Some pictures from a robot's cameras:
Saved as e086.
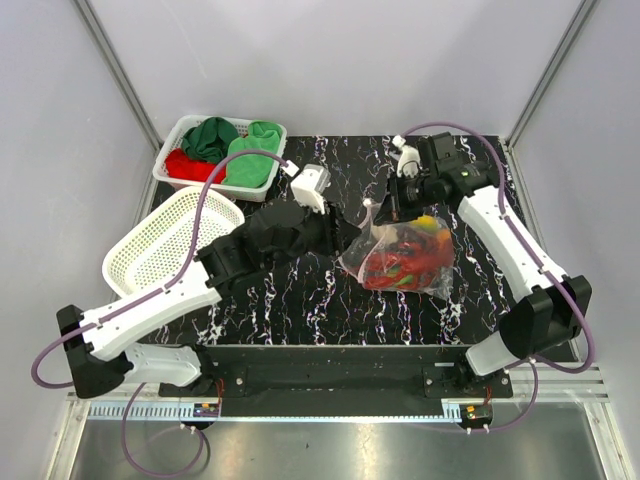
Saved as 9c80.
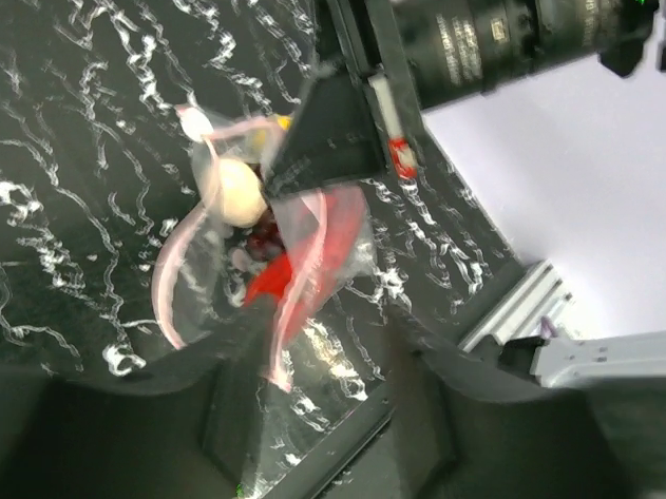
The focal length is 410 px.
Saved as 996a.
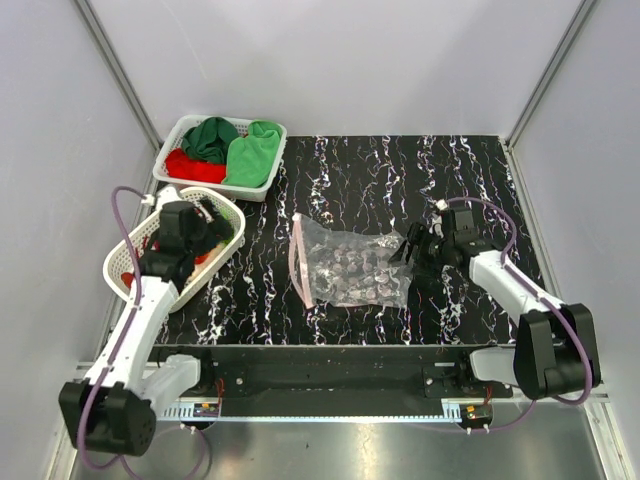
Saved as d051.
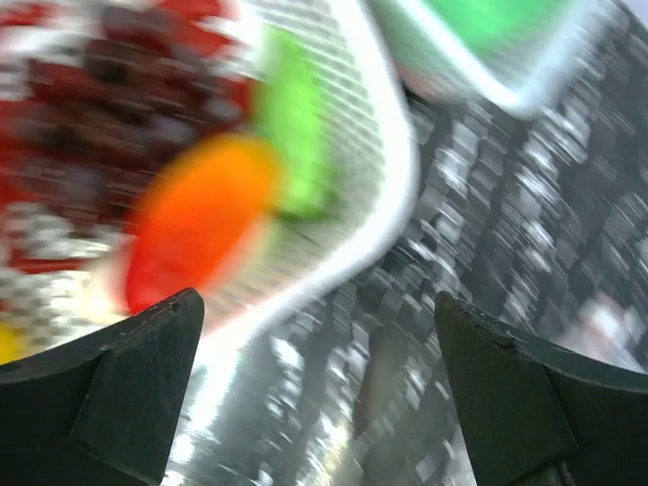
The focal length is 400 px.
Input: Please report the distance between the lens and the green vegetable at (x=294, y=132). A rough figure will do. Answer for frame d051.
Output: Approximately 24 cm
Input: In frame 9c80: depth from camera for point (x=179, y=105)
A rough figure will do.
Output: Approximately 51 cm
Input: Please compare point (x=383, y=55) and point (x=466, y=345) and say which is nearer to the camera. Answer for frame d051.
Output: Point (x=466, y=345)
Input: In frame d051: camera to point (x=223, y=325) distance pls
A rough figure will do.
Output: Approximately 21 cm
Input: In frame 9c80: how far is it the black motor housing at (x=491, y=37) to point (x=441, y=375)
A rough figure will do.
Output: Approximately 16 cm
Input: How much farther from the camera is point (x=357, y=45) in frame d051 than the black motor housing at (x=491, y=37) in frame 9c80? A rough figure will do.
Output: 7 cm
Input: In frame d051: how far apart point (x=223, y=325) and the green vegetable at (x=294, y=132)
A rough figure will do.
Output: Approximately 12 cm
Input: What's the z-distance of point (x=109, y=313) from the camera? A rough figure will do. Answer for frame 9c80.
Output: Approximately 40 cm
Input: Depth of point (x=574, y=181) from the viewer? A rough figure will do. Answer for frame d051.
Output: Approximately 43 cm
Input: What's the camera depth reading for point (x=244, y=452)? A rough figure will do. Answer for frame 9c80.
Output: Approximately 9 cm
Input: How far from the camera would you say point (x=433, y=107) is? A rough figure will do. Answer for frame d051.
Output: Approximately 36 cm
